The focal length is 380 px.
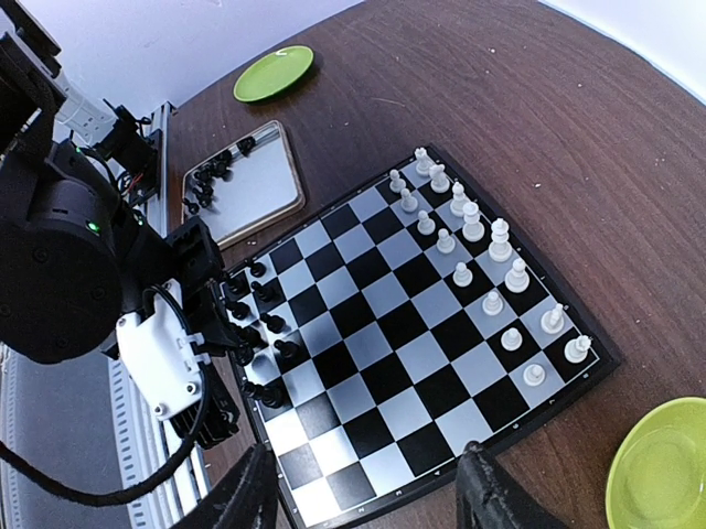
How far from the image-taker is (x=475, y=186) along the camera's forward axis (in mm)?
353

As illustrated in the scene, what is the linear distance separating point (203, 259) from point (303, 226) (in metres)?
0.17

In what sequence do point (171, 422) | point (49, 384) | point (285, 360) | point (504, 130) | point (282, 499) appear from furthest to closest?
point (49, 384), point (504, 130), point (285, 360), point (282, 499), point (171, 422)

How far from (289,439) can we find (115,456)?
252 mm

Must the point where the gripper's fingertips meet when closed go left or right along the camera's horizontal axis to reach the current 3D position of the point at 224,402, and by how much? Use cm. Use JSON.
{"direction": "left", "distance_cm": 7.4}

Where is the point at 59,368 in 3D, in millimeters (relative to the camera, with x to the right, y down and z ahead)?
(-466, 166, 437)

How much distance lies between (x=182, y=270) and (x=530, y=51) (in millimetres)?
504

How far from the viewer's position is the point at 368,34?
564mm

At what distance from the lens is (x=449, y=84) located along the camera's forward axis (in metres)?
0.44

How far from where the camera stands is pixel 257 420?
296 mm

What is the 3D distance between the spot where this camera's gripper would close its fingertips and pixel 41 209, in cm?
13.5

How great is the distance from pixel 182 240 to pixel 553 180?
0.33m

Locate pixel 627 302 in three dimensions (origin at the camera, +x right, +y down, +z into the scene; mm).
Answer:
(222, 34, 255)

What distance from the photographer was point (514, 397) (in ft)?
0.79

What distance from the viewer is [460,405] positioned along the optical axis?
0.828 feet

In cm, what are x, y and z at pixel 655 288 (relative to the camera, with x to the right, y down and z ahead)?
(25.2, 2.2, 24.9)

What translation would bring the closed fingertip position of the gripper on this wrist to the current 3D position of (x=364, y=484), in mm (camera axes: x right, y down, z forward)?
(3, 110, 153)

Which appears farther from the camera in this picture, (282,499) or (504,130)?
(504,130)

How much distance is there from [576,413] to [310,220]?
0.988 feet

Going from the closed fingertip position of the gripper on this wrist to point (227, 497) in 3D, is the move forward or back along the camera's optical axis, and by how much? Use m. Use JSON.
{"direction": "back", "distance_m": 0.027}

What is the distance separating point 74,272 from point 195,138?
0.56 metres

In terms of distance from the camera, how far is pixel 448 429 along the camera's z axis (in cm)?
24.7

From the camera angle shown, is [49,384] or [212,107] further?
[212,107]

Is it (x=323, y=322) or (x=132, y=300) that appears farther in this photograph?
(x=323, y=322)

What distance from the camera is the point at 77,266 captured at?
103 mm

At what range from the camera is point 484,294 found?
0.28 meters

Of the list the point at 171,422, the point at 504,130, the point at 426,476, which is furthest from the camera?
the point at 504,130
